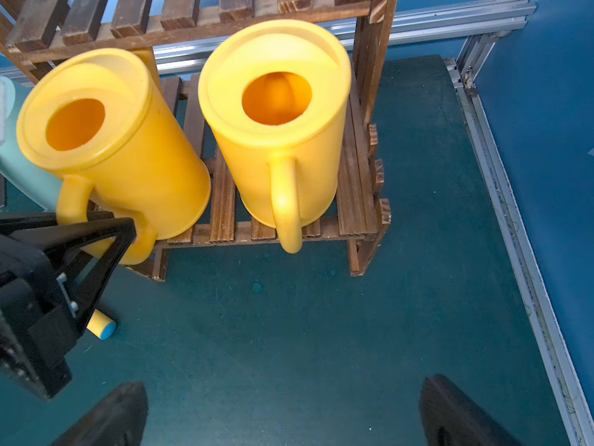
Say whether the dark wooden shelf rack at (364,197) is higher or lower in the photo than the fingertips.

higher

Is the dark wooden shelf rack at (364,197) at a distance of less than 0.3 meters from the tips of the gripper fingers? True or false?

true

